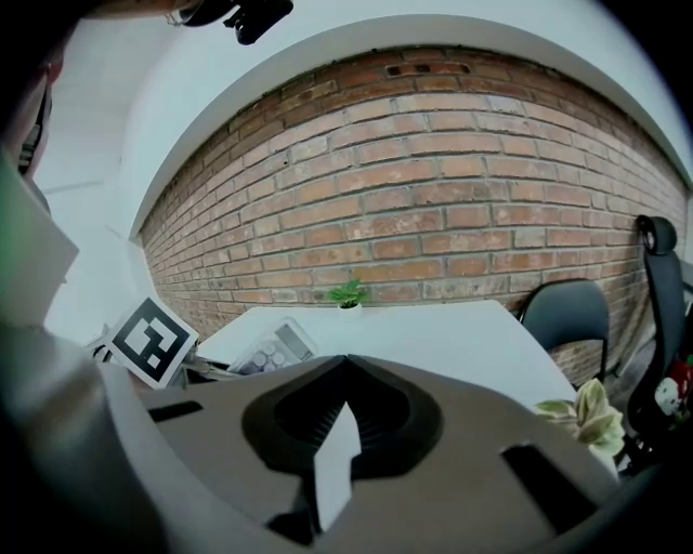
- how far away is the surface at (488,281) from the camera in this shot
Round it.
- Around 34 centimeters.
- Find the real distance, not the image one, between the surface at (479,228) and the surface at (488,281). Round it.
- Around 14 centimeters.
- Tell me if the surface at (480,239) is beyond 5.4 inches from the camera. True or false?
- True.
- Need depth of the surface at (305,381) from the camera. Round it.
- Around 7 centimeters.
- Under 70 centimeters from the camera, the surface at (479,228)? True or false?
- True.
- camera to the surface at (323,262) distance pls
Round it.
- Around 44 centimeters.
